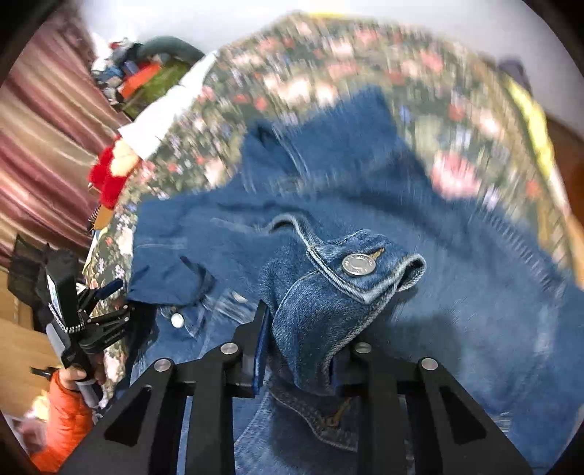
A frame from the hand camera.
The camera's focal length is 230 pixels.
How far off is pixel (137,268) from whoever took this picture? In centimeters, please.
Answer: About 27.0 centimeters from the camera.
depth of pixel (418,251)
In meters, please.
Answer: 0.149 meters or so.
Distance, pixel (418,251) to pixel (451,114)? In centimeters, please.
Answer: 17.3 centimeters
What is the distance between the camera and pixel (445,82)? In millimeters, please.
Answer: It's about 206 millimeters away.
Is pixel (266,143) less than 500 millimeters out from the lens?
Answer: yep
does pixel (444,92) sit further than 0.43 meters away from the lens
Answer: nope
